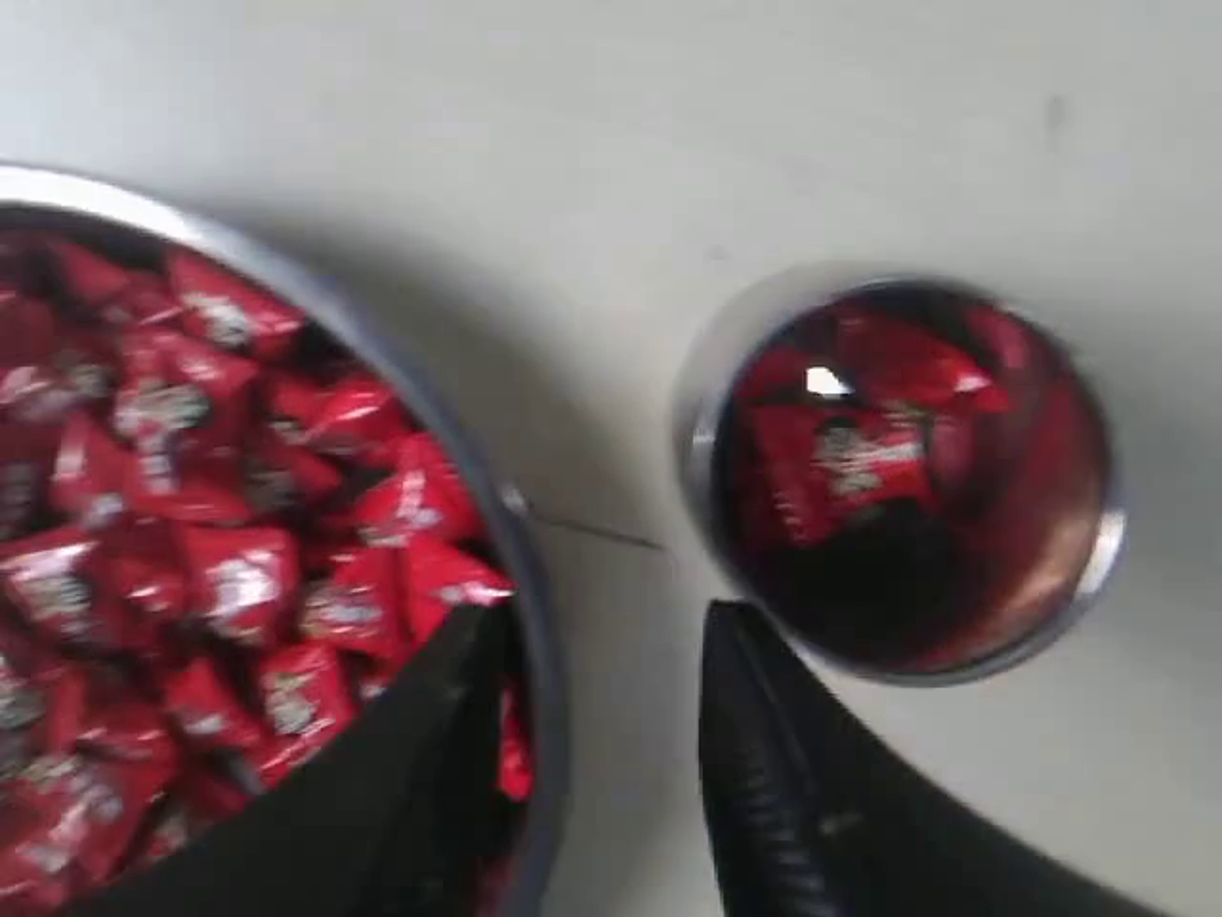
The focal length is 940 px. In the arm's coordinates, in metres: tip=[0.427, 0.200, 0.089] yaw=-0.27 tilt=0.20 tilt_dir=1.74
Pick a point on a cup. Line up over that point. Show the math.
Cup: pixel (1085, 572)
Going straight down, the gripper lands at: (638, 472)
Offset right in the image ~ 0.073 m
Offset up in the image ~ 0.005 m (measured in the arm's xy plane; from this camera angle, the point appears below the landing spot)
Image right, in the arm's axes = (cos(yaw), sin(yaw)) = (cos(-0.27), sin(-0.27)) = (0.964, -0.267)
Image up, in the arm's axes = (-sin(yaw), cos(yaw)) = (0.267, 0.964)
Move = offset right * image right + offset up * image up = 0.073 * (0.964, -0.267) + 0.005 * (0.267, 0.964) = (0.072, -0.015) m
Goal = tip + move = (0.427, 0.200) + (0.072, -0.015) = (0.499, 0.185) m
Distance to move = sqrt(0.072**2 + (-0.015)**2) = 0.074 m
Lined up already (within 0.02 m)? 0.074 >= 0.02, so no
